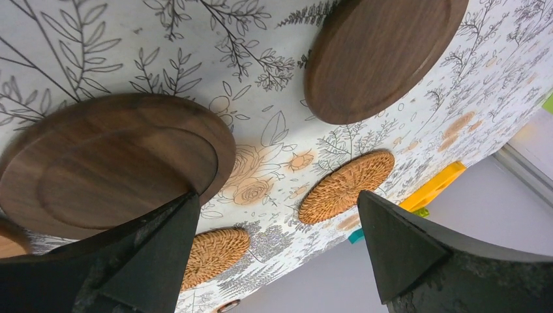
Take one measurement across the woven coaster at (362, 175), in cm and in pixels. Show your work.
Real size ≈ 10.3 cm
Edges: (299, 218), (392, 155)
Apparent size = √((392 − 299)² + (218 − 155)²) = 112 px
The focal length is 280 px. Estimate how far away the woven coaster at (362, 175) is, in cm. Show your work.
Distance from the camera = focal length × real size ÷ apparent size = 280 × 10.3 ÷ 112 = 25.8 cm
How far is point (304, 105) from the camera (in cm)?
14.6
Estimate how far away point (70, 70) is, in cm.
8.1
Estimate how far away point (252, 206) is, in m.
0.210
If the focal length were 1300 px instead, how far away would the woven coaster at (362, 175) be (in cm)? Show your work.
Distance from the camera = focal length × real size ÷ apparent size = 1300 × 10.3 ÷ 112 = 119.6 cm
